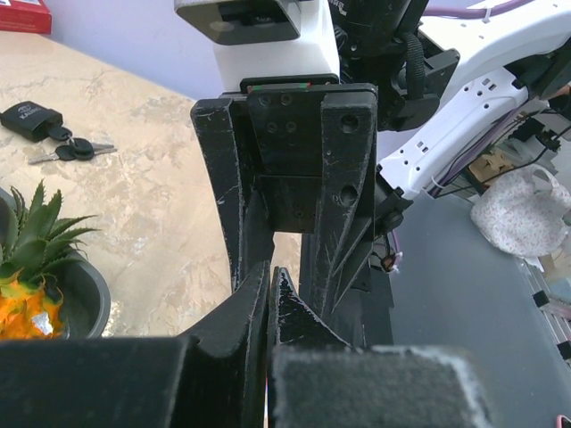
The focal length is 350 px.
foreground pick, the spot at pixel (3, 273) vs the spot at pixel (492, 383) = The spot at pixel (3, 273)
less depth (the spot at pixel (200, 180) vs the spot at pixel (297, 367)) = The spot at pixel (297, 367)
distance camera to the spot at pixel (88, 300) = 346 mm
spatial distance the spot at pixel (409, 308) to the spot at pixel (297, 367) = 583 mm
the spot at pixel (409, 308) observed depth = 565 mm
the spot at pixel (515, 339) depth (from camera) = 628 mm
